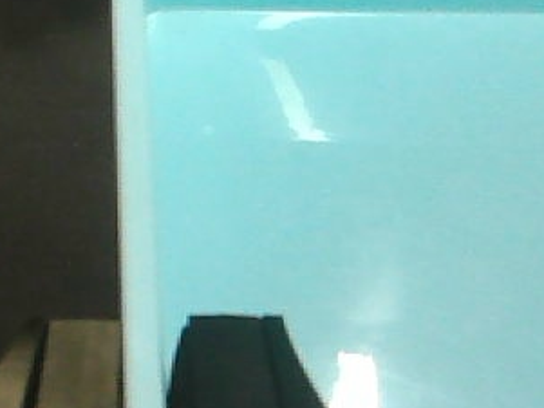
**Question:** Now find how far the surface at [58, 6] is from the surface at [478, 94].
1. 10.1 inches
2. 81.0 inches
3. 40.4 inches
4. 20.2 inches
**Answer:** 4

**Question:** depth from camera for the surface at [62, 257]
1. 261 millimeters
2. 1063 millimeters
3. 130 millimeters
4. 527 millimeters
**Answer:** 4

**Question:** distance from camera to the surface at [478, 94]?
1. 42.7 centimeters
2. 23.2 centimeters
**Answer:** 2

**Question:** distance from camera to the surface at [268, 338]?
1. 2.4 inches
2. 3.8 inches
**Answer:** 2

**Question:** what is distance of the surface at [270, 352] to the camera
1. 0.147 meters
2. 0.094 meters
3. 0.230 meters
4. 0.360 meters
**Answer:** 2

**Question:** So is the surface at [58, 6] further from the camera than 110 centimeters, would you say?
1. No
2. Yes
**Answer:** 1

